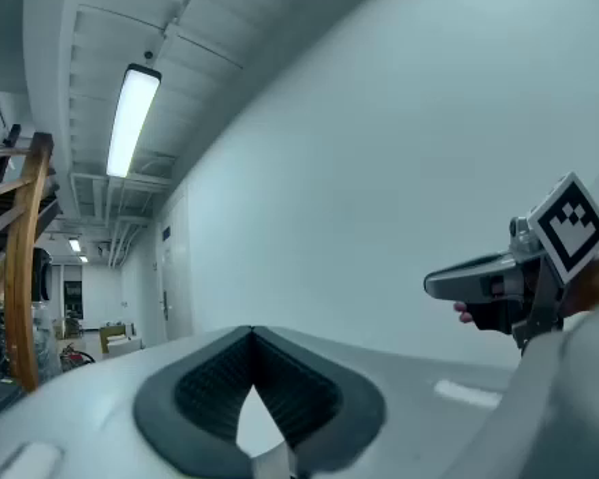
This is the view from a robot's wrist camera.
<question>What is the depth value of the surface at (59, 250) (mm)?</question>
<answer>Somewhere near 2070 mm.</answer>
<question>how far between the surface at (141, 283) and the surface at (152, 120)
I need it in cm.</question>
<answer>About 263 cm, straight-line.</answer>
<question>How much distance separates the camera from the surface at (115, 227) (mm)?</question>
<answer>Approximately 2203 mm.</answer>
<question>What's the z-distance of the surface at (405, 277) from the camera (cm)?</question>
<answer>58 cm.</answer>
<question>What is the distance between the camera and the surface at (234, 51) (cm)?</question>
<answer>Looks like 94 cm.</answer>
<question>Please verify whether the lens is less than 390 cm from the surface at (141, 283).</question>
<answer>Yes.</answer>
